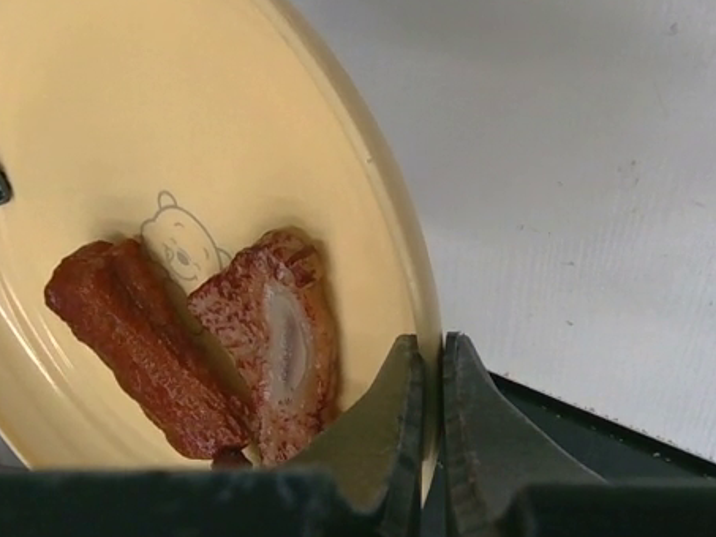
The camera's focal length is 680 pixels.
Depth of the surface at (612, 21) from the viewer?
252 millimetres

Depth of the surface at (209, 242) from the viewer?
186 millimetres

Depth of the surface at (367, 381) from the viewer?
167 millimetres

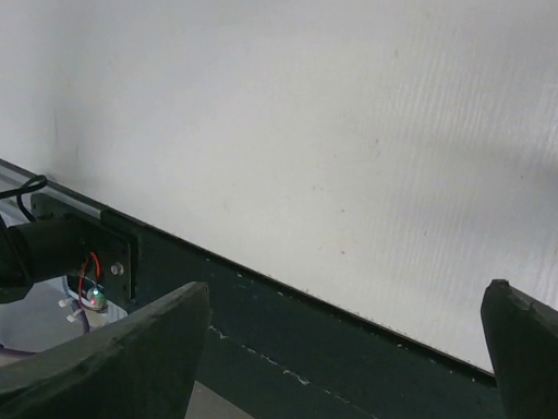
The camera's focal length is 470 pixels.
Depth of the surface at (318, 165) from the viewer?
325 millimetres

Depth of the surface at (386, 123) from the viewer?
285 millimetres

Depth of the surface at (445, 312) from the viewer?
277 millimetres

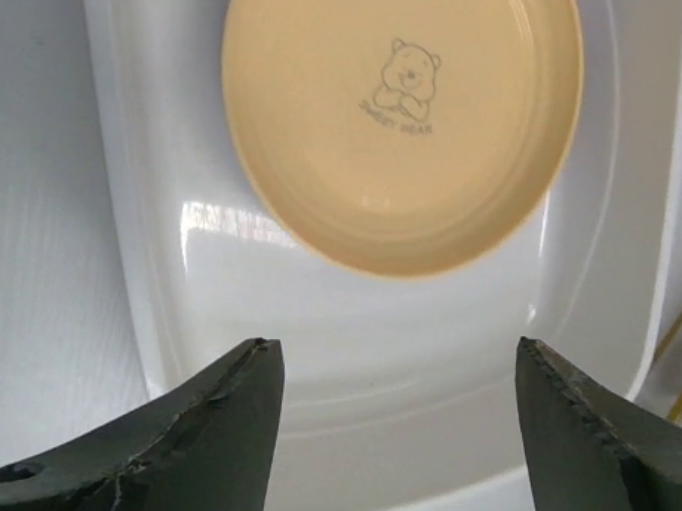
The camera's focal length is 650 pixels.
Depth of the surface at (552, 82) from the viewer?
351 millimetres

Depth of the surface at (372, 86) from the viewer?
328 millimetres

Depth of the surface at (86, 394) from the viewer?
336 millimetres

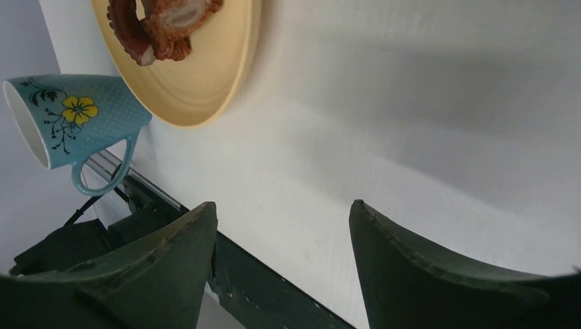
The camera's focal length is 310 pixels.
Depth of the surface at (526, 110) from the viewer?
131 millimetres

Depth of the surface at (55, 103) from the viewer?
254 millimetres

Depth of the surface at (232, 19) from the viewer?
206 millimetres

